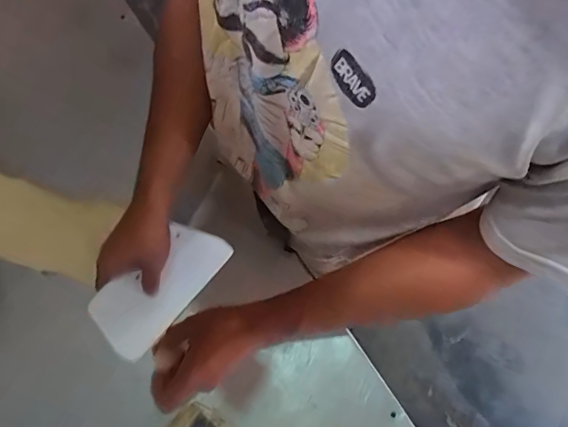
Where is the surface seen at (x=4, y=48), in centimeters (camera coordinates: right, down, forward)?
(-52.2, -30.8, 78.0)

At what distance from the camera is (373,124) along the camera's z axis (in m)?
0.241

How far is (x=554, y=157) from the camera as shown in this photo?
19.7 centimetres

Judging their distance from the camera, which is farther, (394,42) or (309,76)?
(309,76)

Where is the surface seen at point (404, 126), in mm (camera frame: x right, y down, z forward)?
(65, -48, 227)

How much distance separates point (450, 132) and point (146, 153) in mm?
328

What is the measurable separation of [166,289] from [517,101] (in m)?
0.479

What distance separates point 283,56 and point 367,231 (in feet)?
0.673

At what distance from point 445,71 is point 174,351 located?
38.9 centimetres

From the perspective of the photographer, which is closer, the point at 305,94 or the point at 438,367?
the point at 305,94

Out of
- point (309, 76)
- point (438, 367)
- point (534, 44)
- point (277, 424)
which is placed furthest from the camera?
point (438, 367)

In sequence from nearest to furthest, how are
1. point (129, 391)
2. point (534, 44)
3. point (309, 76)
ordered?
point (534, 44) < point (309, 76) < point (129, 391)

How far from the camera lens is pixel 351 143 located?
0.272 m

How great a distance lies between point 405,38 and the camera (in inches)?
7.57

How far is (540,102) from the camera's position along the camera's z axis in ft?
0.572

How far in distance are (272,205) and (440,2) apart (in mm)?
280

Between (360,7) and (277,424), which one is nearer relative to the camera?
(360,7)

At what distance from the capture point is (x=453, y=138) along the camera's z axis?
21.5 centimetres

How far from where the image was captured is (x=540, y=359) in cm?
136.3

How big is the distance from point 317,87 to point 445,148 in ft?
0.296

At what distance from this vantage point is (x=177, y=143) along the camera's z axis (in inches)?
17.42

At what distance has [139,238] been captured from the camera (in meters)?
0.459

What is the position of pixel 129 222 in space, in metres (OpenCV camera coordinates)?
(-0.171, 0.010, 0.463)
